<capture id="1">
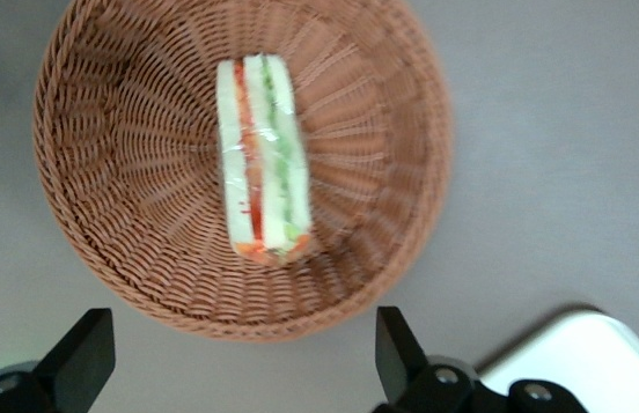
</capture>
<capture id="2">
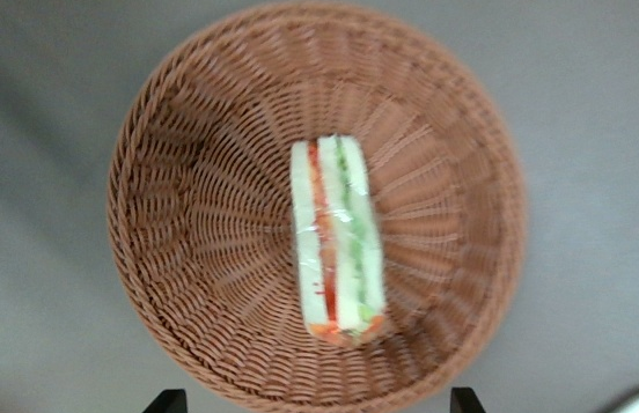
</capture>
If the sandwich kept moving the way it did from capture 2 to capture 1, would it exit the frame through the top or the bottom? the top
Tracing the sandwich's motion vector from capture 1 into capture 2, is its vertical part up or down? down
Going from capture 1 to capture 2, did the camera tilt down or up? up
